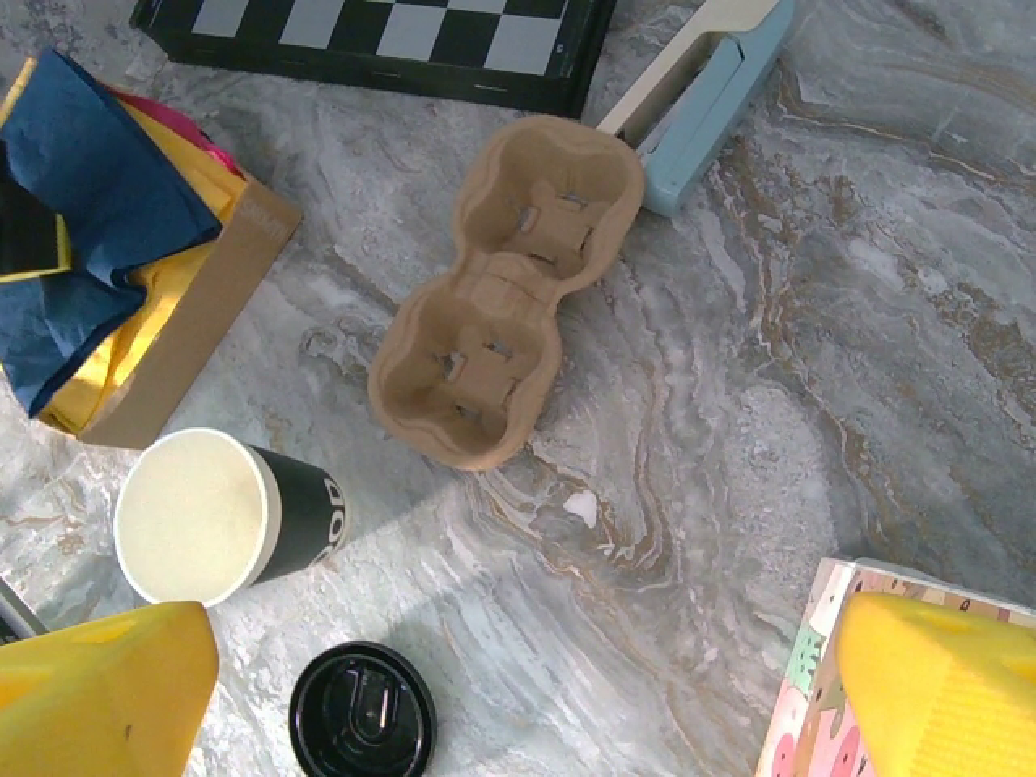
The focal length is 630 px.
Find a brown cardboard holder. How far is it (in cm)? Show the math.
Pixel: (465, 365)
Endpoints: (424, 454), (583, 127)
Size in pixels = sqrt((583 - 424)**2 + (454 - 127)**2) = 364 px
True size ~ 21.2 cm
Depth = focal length * true size / size in pixels = 630 * 21.2 / 364 = 36.7 cm
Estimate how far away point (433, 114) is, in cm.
45.0
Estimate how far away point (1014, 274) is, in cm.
34.3
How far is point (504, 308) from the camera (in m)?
0.361
